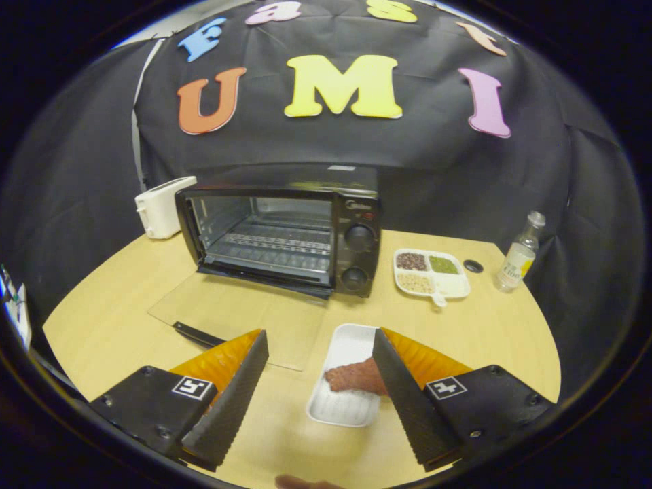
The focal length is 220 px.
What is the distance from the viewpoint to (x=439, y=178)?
0.582m

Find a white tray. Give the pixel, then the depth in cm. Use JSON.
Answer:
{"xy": [352, 346], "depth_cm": 25.5}

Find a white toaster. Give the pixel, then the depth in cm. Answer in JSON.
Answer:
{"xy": [162, 206], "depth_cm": 49.7}

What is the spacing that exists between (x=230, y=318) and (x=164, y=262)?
0.315 meters

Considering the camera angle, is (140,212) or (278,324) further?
(140,212)

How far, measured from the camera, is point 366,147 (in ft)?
1.908

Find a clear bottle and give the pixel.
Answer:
(519, 255)

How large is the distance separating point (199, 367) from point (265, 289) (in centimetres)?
30.7

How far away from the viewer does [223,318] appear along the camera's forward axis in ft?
1.017

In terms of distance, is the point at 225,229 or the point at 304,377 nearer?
the point at 304,377

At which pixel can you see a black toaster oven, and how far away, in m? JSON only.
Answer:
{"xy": [283, 234], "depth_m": 0.499}

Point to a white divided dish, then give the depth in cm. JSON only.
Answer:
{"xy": [431, 273], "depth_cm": 38.8}

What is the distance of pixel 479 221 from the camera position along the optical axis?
610 mm

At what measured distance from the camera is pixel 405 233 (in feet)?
1.884

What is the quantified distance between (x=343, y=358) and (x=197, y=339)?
0.191 metres

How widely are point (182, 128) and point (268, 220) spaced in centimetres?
63.6

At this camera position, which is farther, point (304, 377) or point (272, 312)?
point (272, 312)

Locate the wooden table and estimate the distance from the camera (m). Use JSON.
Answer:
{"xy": [494, 339], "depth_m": 0.240}

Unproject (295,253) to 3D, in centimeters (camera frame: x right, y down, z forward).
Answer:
(-5.9, 2.1, 42.7)

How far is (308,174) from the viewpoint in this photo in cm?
37.7

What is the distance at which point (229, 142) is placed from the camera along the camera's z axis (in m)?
0.625

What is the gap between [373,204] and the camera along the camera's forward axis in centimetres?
25.5

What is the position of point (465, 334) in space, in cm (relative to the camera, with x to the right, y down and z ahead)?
(22.3, 16.3, 26.6)
